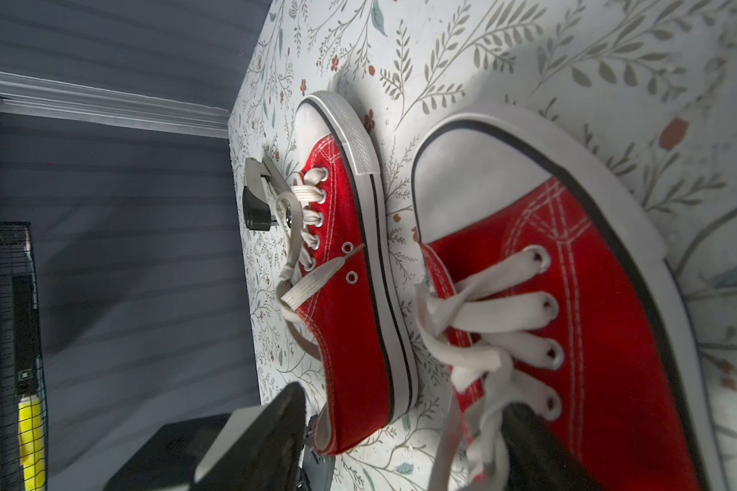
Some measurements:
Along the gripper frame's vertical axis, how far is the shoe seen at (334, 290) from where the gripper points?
down by 0.028 m

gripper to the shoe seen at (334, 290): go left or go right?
left

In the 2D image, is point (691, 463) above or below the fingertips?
below

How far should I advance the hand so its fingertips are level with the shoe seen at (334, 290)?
0.092 m

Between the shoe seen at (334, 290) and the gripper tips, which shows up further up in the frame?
the shoe seen at (334, 290)

